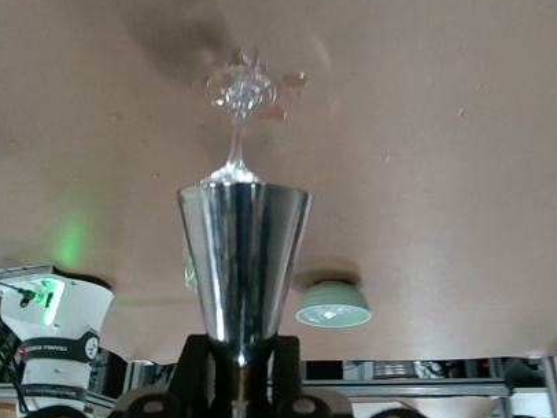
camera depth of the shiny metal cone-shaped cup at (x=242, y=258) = 5.8 in.
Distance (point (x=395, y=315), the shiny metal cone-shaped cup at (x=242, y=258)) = 42.1 in.
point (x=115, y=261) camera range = 35.6 in.
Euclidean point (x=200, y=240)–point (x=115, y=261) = 31.6 in.
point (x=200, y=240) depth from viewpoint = 5.9 in.
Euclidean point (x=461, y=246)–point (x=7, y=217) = 26.7 in.
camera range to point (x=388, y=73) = 19.0 in.
